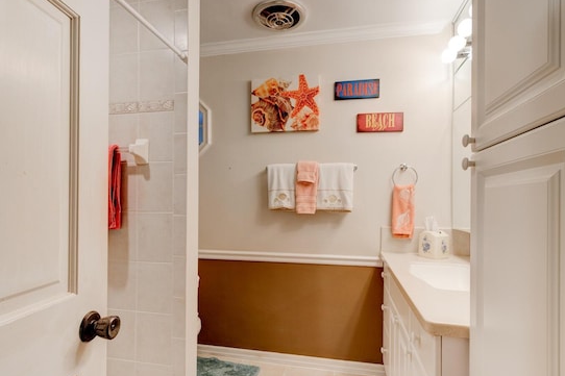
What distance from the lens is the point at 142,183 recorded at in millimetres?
1436

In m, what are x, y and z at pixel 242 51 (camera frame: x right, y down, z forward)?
(-0.31, -1.06, 2.25)

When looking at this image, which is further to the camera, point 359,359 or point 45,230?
point 359,359

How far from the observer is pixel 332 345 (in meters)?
2.06

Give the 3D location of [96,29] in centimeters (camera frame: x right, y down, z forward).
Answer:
(-43, -36, 66)

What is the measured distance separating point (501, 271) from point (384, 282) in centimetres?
145

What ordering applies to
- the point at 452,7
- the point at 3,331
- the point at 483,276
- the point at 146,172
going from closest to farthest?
the point at 3,331
the point at 483,276
the point at 146,172
the point at 452,7

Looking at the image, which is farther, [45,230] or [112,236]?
[112,236]

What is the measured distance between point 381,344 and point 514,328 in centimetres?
168

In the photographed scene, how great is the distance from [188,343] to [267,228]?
98 centimetres

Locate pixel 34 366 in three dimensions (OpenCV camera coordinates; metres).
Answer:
(-0.44, 0.32, 0.51)

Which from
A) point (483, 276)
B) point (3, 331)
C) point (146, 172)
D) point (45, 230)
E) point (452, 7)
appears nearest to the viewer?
point (3, 331)

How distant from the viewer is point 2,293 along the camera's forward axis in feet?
1.54

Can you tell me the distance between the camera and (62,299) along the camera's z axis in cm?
57

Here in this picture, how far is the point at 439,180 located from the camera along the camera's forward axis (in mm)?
1987

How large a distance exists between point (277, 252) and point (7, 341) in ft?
5.80

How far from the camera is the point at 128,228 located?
4.75 feet

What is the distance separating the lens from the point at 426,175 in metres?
2.00

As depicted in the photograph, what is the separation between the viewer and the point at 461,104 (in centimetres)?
183

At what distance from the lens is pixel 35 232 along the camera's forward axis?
53cm

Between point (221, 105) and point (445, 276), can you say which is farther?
point (221, 105)

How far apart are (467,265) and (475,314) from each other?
3.53 ft

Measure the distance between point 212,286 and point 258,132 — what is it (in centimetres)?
127
